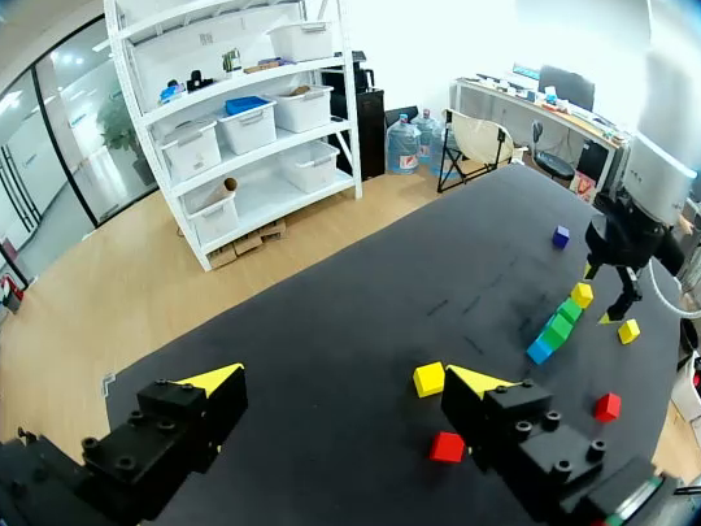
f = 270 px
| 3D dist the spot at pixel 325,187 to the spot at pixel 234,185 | 61.3 cm |
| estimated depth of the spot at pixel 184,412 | 6.0 cm |
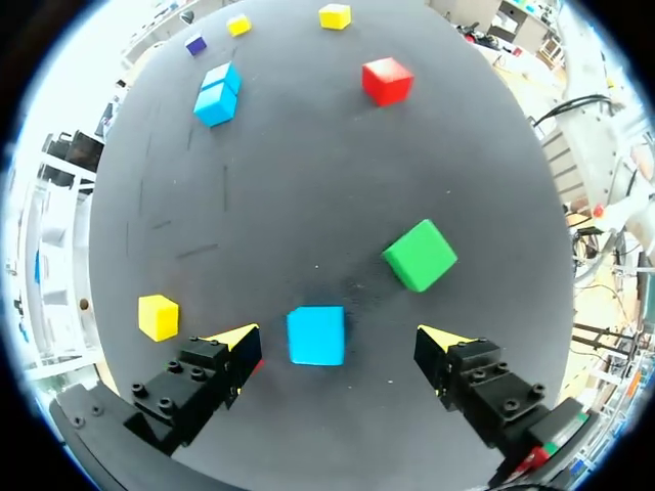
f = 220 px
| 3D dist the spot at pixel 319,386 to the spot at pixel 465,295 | 12.5 cm |
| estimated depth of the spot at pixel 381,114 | 14.9 cm |
